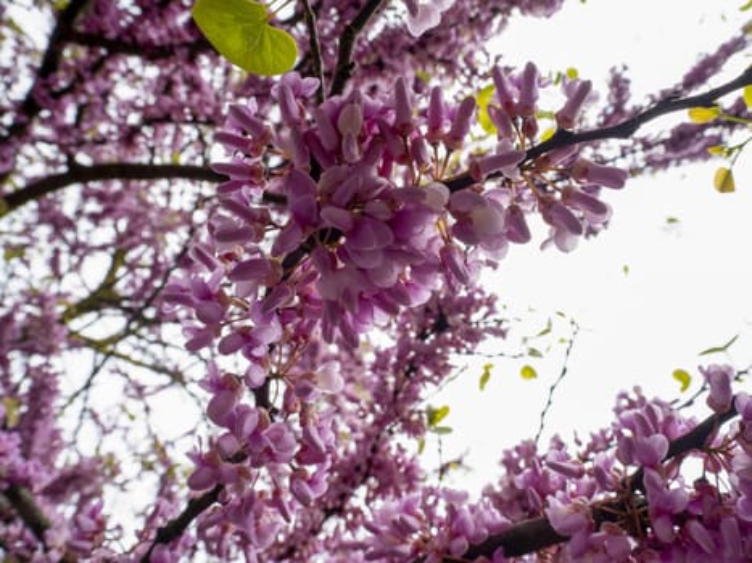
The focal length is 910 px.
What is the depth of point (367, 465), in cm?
43.7
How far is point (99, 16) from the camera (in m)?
0.465
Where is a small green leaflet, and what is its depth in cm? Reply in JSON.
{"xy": [483, 108], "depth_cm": 35.5}
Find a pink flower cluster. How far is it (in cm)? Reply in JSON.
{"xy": [351, 263], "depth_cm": 19.7}
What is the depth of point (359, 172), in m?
0.195
